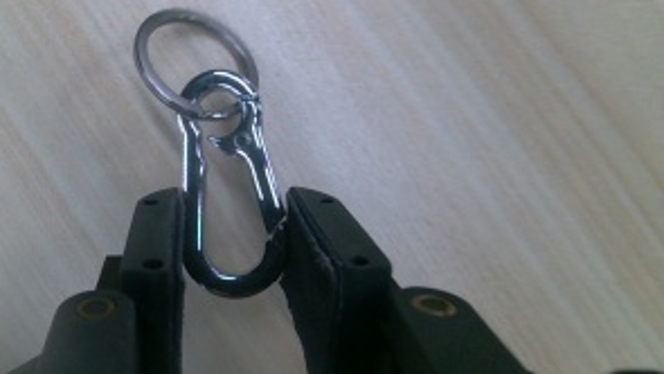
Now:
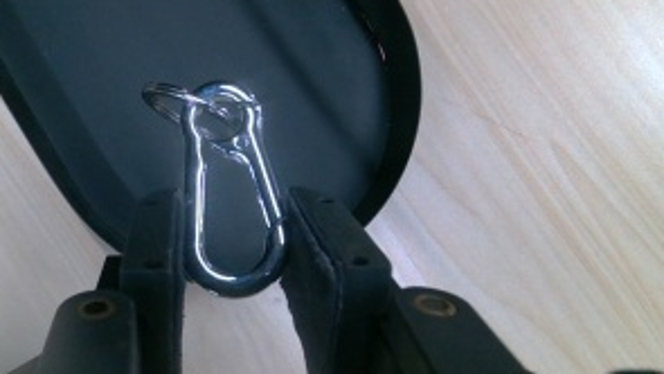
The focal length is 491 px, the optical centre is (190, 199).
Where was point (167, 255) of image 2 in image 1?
on the gripper
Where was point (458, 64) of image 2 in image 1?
out of view
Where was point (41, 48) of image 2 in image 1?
out of view
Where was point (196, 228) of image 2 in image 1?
moved
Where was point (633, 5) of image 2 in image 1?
out of view
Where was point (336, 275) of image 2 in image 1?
on the gripper
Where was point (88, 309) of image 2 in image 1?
on the gripper
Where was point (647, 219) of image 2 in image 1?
out of view
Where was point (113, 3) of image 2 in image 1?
out of view
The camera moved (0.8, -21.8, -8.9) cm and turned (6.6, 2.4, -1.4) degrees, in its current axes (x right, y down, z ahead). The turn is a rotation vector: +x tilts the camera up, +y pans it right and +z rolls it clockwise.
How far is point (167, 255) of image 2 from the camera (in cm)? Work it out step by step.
Match in image 1: it moves with the camera, so can't triangulate
Depth ≈ 8.0 cm
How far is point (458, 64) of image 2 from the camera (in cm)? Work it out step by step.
Match in image 1: out of view, so can't triangulate
Depth ≈ 22.2 cm
